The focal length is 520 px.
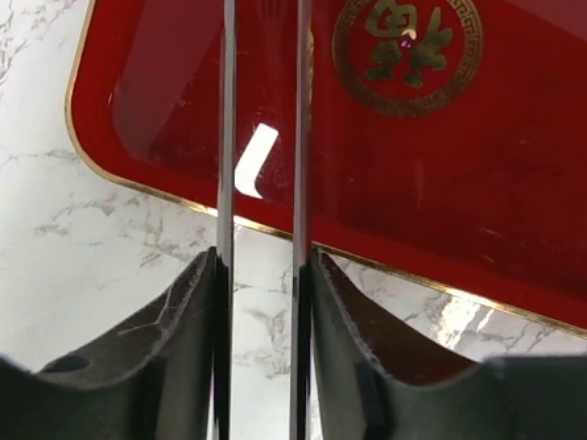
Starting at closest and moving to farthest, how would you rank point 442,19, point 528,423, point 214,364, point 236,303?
point 528,423
point 214,364
point 442,19
point 236,303

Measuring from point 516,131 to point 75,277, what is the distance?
0.19 metres

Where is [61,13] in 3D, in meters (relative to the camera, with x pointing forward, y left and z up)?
(0.214, 0.101, 0.090)

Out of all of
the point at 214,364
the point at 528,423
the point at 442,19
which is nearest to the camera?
the point at 528,423

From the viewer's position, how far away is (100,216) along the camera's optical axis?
22.0 centimetres

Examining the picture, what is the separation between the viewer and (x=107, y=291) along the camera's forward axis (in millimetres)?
223

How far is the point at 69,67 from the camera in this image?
21.6cm

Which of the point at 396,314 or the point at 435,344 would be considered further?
the point at 396,314

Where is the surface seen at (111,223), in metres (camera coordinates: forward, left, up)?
(0.220, 0.079, -0.001)

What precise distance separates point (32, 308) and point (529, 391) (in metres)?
0.24

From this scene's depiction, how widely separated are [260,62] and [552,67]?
0.353 feet

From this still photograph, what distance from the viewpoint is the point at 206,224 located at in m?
0.21

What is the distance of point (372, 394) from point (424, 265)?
0.435 feet

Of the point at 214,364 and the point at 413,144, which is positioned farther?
the point at 413,144

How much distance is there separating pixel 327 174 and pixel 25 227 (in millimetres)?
138

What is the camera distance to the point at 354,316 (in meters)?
0.10

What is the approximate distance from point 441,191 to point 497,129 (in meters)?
0.03

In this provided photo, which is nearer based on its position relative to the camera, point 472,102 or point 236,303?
point 472,102

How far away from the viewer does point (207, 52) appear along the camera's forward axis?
205 millimetres

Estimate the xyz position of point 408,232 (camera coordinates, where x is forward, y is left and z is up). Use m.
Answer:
(0.200, -0.044, -0.005)

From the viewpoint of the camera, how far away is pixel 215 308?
0.13 meters

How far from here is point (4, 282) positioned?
0.23 m

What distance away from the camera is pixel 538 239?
0.19 metres
